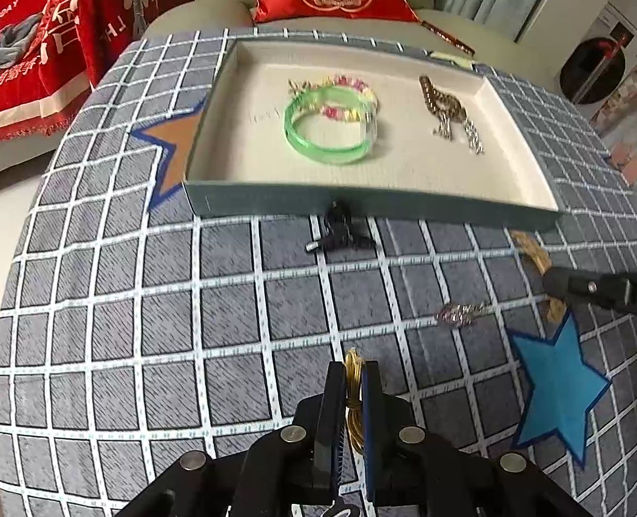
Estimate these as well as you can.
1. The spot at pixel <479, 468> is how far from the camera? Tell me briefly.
Its depth is about 0.057 m.
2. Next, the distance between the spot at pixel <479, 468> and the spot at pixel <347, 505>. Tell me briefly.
I get 0.118 m.
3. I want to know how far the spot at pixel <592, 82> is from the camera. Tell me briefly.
Depth: 0.870 m.
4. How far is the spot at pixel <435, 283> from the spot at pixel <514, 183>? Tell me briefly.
Straight line: 0.156 m.
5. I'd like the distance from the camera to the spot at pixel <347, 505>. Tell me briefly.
Estimated at 0.136 m.
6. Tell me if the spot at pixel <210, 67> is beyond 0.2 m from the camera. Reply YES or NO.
YES.
